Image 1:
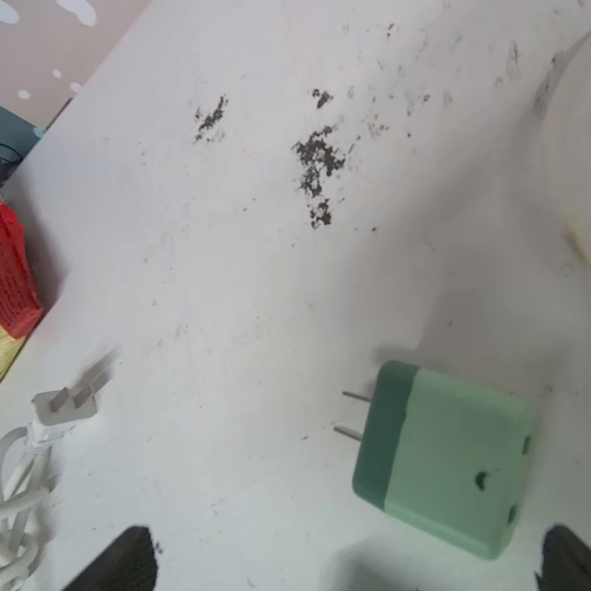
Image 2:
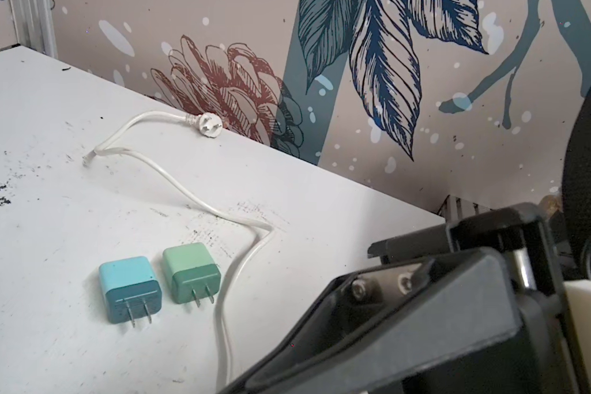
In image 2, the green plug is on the left.
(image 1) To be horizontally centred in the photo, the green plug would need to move left.
